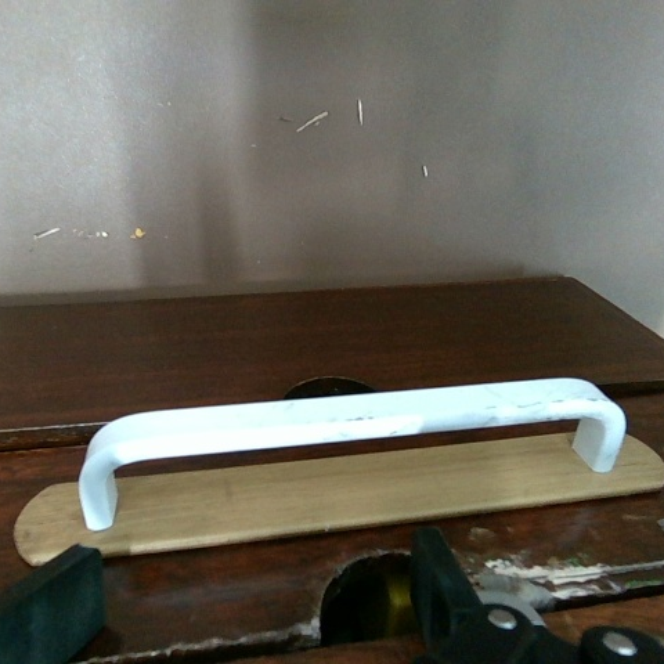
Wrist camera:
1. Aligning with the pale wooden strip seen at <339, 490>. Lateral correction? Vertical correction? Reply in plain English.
About 26 millimeters to the right and 15 millimeters up.
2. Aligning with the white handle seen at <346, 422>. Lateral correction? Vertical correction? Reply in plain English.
About 27 millimeters to the right and 40 millimeters up.
